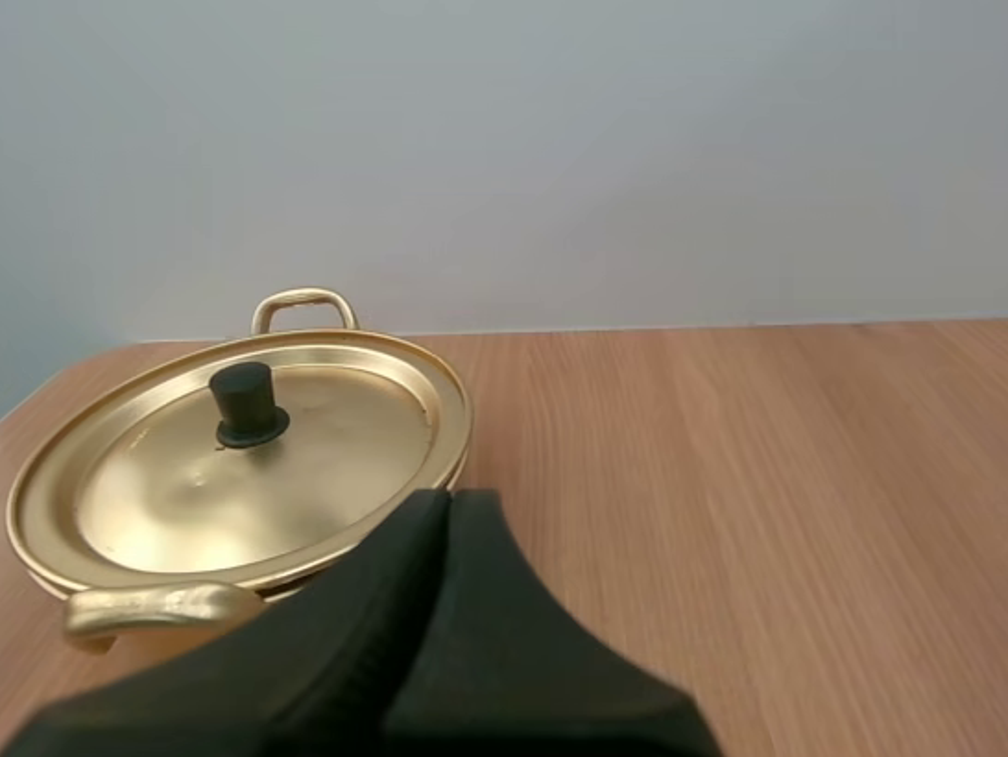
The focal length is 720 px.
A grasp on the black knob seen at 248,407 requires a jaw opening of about 2 cm.
